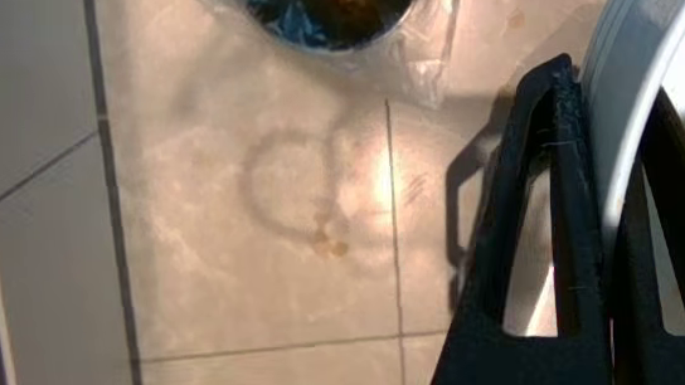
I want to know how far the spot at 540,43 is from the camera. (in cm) Approx. 112.0 cm
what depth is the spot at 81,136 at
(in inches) Approx. 39.6 in
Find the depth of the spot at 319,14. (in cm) Approx. 88.1 cm
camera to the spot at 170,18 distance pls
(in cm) Approx. 112.4 cm
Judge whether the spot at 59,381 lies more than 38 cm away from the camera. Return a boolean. True
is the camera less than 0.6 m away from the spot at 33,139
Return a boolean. False
